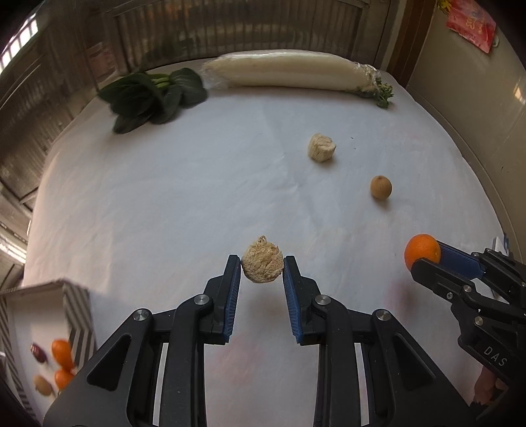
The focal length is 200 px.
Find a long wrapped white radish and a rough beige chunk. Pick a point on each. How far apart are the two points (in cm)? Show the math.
Long wrapped white radish: pixel (289, 69), depth ≈ 25.2 cm
Rough beige chunk: pixel (263, 264), depth ≈ 11.2 cm
Difference across the image ≈ 25.5 cm
Depth difference = 25.2 - 11.2 = 14.0 cm
Straight-line distance = sqrt(difference across the image^2 + depth difference^2) = sqrt(25.5^2 + 14.0^2) = 29.1 cm
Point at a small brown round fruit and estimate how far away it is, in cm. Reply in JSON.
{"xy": [380, 187], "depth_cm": 17.7}
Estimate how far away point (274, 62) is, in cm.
24.2
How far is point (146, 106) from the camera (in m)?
0.240
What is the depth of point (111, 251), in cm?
15.3
